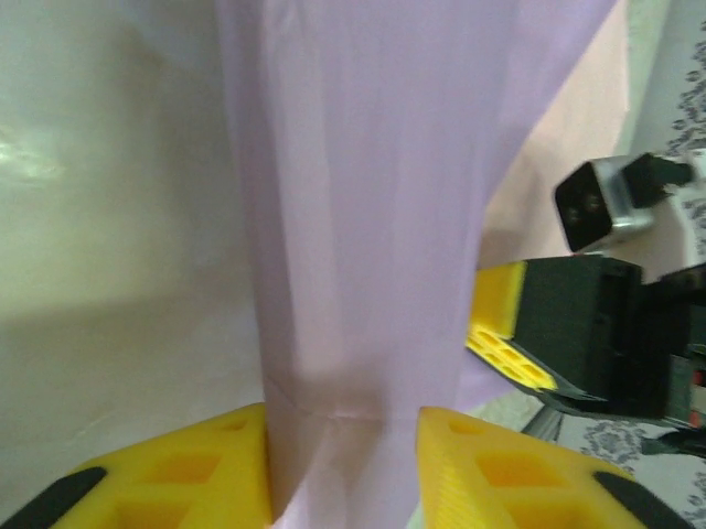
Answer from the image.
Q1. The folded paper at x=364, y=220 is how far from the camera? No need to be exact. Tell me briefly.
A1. The distance between the lens and the folded paper at x=364, y=220 is 14 centimeters.

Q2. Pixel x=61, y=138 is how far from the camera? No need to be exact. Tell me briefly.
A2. The distance between the lens and pixel x=61, y=138 is 7 centimeters.

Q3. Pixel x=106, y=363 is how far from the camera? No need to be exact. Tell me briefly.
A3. The distance between the lens and pixel x=106, y=363 is 9 centimeters.

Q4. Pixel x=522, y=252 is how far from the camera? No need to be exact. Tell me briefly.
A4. The distance between the lens and pixel x=522, y=252 is 28 centimeters.

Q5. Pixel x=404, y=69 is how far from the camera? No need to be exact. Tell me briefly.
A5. The distance between the lens and pixel x=404, y=69 is 14 centimeters.

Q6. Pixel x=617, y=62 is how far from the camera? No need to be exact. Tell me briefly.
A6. The distance between the lens and pixel x=617, y=62 is 37 centimeters.

